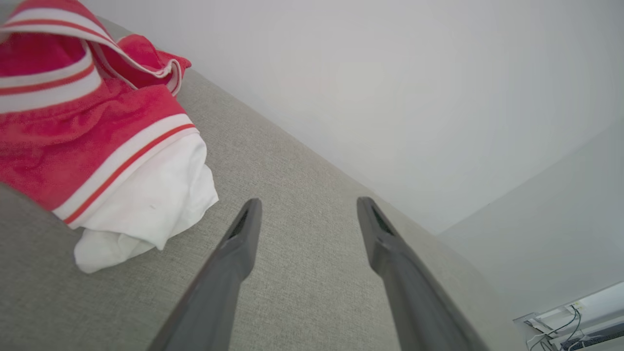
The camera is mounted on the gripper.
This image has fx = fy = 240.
How far into the scene is point (381, 68), counting from the camera? Tell me briefly.
50.4 cm, roughly.

What's the depth of the floor strip near (571, 321) in this frame? Tell me briefly.
Depth: 110.9 cm.

What's the depth to point (272, 199)? Tell me briefly.
28.0 cm or so.

Could you estimate how far point (485, 158) is from the camera? Tell me briefly.
Estimated at 63.2 cm.

How far away does point (238, 266) sit from the point where this was shot? Tell me briefly.
Close to 8.0 cm.

Tell me by how much point (273, 225) is farther from the camera than point (91, 272). Tell me briefly.
Point (273, 225) sits 10.4 cm further back.

